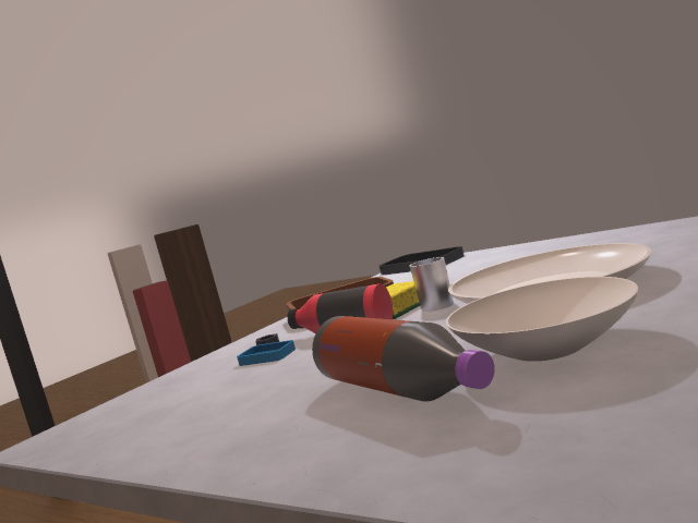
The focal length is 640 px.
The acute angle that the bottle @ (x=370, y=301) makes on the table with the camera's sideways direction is 27 degrees.
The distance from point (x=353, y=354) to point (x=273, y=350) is 12.9 inches.
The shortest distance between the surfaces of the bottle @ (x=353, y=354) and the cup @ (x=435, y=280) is 8.8 inches.
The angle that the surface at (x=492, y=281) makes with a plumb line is 61 degrees.
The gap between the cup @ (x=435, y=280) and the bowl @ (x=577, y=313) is 8.0 inches.
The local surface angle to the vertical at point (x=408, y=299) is 1 degree.
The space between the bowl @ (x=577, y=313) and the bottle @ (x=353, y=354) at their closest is 0.5 inches.
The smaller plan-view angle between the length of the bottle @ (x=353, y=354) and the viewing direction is 31 degrees.
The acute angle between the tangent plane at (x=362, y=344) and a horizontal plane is 53 degrees.
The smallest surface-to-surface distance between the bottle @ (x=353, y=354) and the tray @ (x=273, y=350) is 7.2 inches.
